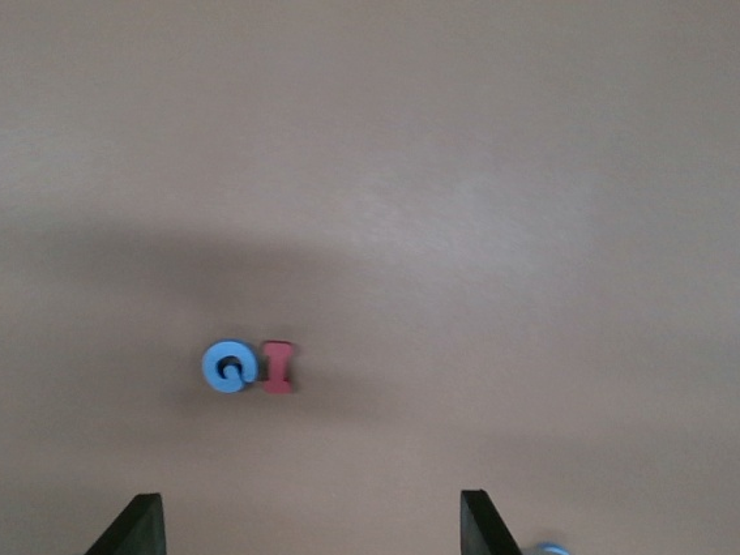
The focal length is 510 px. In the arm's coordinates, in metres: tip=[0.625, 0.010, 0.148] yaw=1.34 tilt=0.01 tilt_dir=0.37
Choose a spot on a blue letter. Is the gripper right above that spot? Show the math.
Blue letter: at (229, 364)
Going straight down, the gripper lands at: (324, 381)
Offset right in the image ≈ -0.058 m
Offset up in the image ≈ 0.013 m
Image right, in the arm's axes = (cos(yaw), sin(yaw)) = (cos(1.34), sin(1.34)) = (0.229, 0.973)
Image up, in the arm's axes = (-sin(yaw), cos(yaw)) = (-0.973, 0.229)
Move = offset right × image right + offset up × image up = -0.058 × (0.229, 0.973) + 0.013 × (-0.973, 0.229) = (-0.026, -0.053) m
Target = tip + move = (0.625, 0.010) + (-0.026, -0.053) = (0.599, -0.043) m
Length of the move = √((-0.026)² + (-0.053)²) = 0.059 m
Lined up (within 0.02 m)? 0.059 ≥ 0.02, so no
